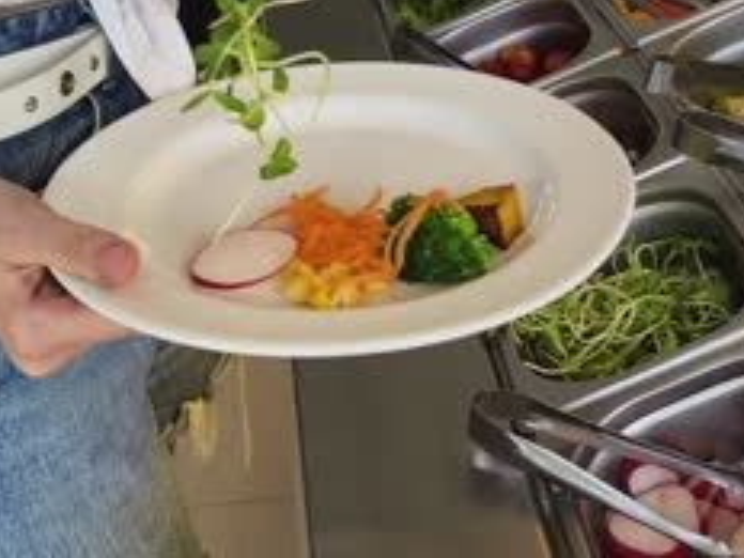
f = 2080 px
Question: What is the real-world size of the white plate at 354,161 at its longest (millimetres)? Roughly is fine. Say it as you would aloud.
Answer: Two hundred seventy-three millimetres.

